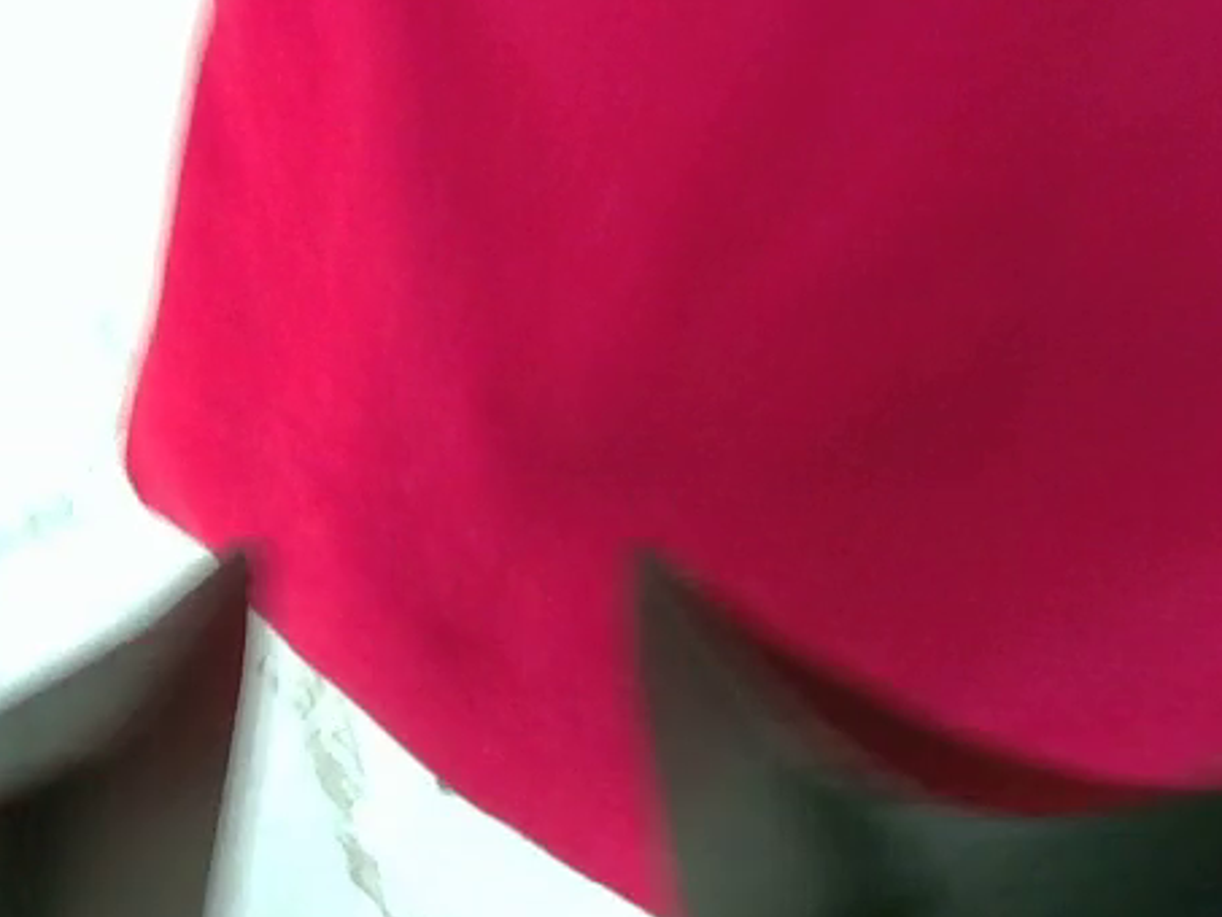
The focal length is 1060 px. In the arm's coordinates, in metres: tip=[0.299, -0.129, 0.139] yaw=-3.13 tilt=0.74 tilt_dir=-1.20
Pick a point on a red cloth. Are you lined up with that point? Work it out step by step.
Red cloth: pixel (780, 184)
Going straight down, the gripper lands at: (516, 505)
Error right in the picture: about 0.043 m
Error up in the picture: about 0.056 m
Picture right, in the arm's axes = (cos(yaw), sin(yaw)) = (cos(-3.13), sin(-3.13)) = (-1.000, -0.012)
Picture up, in the arm's axes = (-sin(yaw), cos(yaw)) = (0.012, -1.000)
Move = error right * picture right + error up * picture up = 0.043 * (-1.000, -0.012) + 0.056 * (0.012, -1.000) = (-0.042, -0.057) m
Goal = tip + move = (0.299, -0.129) + (-0.042, -0.057) = (0.257, -0.186) m
Length of the move = sqrt((-0.042)^2 + (-0.057)^2) = 0.071 m
Lined up (within 0.02 m)? 0.071 >= 0.02, so no
